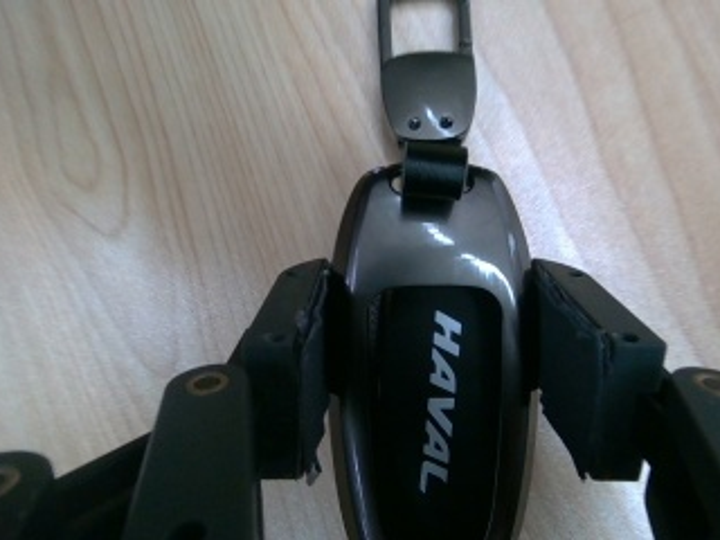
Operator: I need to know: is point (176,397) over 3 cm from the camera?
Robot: Yes
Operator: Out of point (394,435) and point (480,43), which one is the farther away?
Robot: Point (480,43)
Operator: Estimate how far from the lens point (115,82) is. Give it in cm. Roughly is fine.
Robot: Approximately 12 cm
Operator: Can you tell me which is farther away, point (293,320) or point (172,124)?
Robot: Point (172,124)
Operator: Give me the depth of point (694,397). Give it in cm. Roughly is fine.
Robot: Approximately 6 cm
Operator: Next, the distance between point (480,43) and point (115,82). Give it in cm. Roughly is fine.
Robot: Approximately 9 cm
